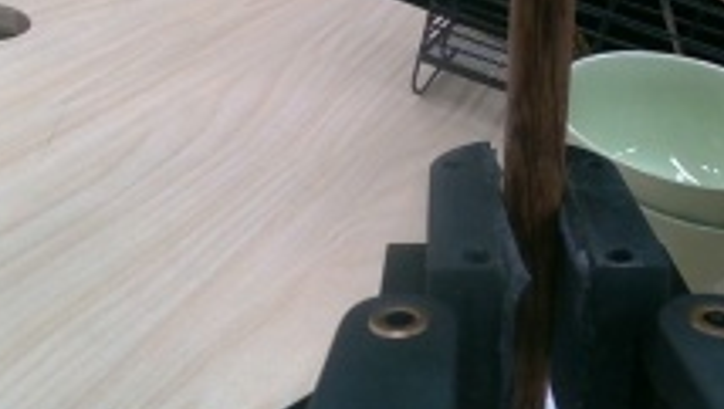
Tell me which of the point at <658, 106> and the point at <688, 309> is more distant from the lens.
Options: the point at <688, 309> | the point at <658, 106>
the point at <658, 106>
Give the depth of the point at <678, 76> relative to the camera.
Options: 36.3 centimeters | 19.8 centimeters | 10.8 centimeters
36.3 centimeters
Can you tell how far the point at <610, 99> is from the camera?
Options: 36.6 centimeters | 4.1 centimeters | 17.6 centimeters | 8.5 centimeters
36.6 centimeters
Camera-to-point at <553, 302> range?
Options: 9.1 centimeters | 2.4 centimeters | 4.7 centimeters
9.1 centimeters
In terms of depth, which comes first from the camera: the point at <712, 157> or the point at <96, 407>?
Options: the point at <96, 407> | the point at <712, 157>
the point at <96, 407>
